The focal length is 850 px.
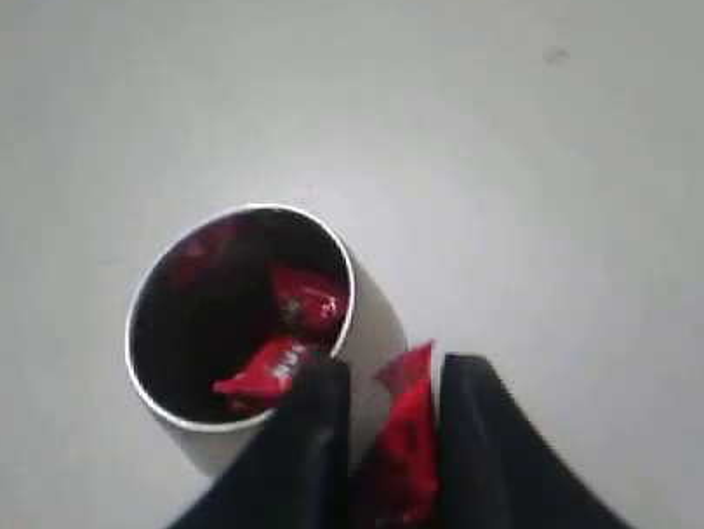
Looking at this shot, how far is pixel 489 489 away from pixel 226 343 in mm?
201

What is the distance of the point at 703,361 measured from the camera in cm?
26.9

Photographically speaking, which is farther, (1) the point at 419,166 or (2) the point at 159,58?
(2) the point at 159,58

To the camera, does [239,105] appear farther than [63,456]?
Yes

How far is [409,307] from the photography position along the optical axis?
310mm

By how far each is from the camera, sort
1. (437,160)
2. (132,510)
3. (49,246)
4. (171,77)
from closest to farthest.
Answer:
(132,510) → (437,160) → (49,246) → (171,77)

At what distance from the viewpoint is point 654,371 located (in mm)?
272

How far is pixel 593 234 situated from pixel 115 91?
9.56 inches

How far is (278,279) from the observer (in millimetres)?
269

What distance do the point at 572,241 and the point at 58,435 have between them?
198 millimetres

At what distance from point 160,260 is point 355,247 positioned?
97mm

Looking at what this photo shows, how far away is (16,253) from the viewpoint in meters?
0.380

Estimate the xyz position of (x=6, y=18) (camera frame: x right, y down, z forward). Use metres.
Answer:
(-0.190, -0.136, 0.477)

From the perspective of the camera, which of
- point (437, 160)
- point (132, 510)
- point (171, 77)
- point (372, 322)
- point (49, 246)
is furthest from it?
point (171, 77)

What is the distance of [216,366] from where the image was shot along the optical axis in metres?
0.274

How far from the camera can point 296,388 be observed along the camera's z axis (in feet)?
0.349

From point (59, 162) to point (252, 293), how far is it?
17.2cm

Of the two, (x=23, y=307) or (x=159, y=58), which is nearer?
(x=23, y=307)

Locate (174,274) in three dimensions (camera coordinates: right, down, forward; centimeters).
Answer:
(-5.2, 0.3, 25.6)

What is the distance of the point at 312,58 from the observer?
39.2 centimetres

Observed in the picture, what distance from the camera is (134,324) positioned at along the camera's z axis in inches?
9.60

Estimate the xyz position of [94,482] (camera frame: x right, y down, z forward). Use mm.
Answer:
(-88, 74, 310)

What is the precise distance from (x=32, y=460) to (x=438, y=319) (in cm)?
15.4
